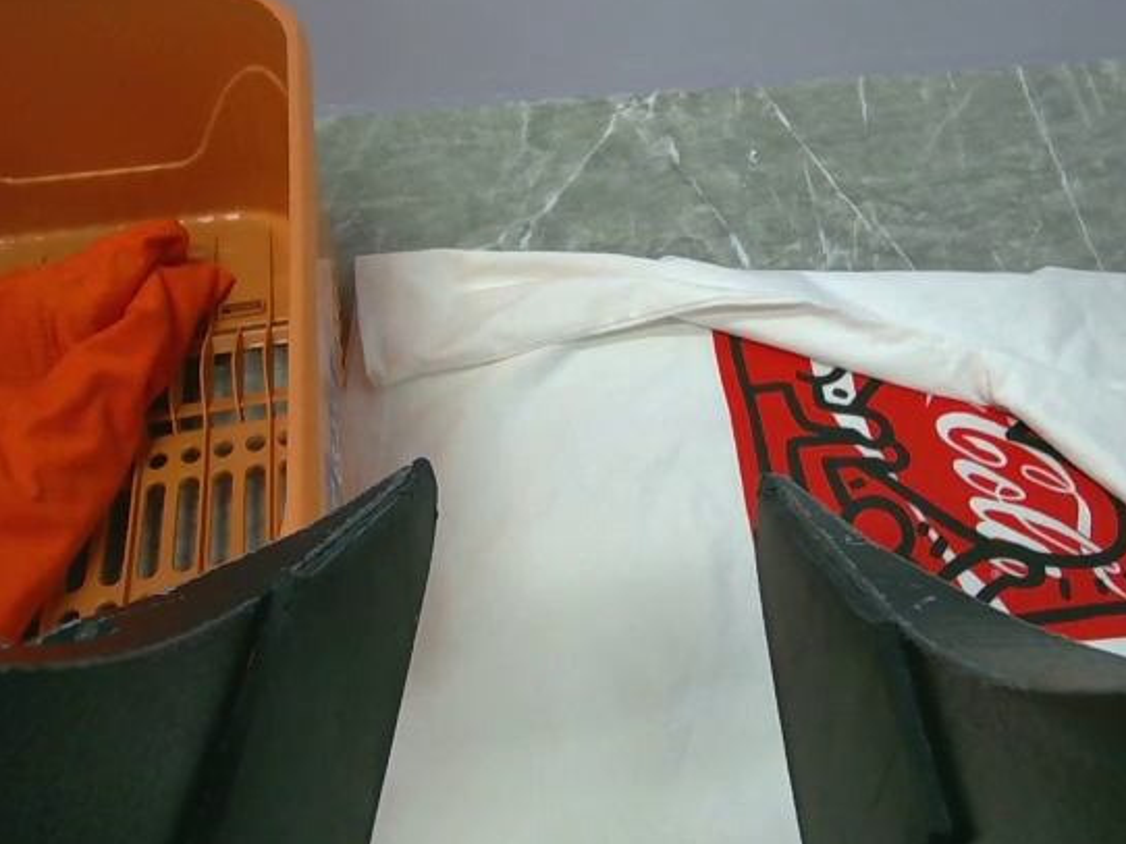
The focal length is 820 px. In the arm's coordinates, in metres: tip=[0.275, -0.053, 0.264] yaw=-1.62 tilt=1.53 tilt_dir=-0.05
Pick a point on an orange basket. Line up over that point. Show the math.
Orange basket: at (146, 96)
Where the gripper would land: (573, 785)
Gap right in the picture ≈ -0.248 m
Gap up in the picture ≈ 0.308 m
Picture right, in the arm's axes = (cos(yaw), sin(yaw)) = (cos(-1.62), sin(-1.62)) = (-0.049, -0.999)
Picture up, in the arm's axes = (-sin(yaw), cos(yaw)) = (0.999, -0.049)
Move = gap right · picture right + gap up · picture up = -0.248 · (-0.049, -0.999) + 0.308 · (0.999, -0.049) = (0.320, 0.233) m
Goal = tip + move = (0.275, -0.053) + (0.320, 0.233) = (0.595, 0.180) m
Distance to move = √(0.320² + 0.233²) = 0.396 m
Already lined up (within 0.02 m)? 0.396 ≥ 0.02, so no
